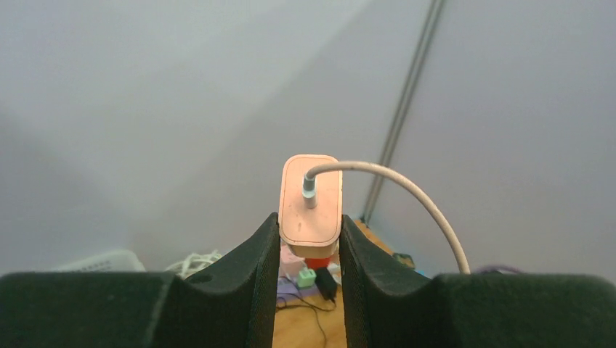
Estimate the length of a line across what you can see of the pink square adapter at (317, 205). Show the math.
True size ~ 2.6 cm
Edge pixels: (279, 204), (341, 207)
Size in the image = sqrt((341 - 279)**2 + (207 - 204)**2) = 62 px
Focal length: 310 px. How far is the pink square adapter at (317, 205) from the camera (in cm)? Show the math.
Distance from the camera = focal length * true size / size in the image = 310 * 2.6 / 62 = 13.0 cm
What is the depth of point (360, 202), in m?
1.138
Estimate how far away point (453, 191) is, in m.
0.881
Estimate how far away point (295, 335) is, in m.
0.723
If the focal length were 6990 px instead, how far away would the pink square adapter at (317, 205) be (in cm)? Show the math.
Distance from the camera = focal length * true size / size in the image = 6990 * 2.6 / 62 = 293.1 cm
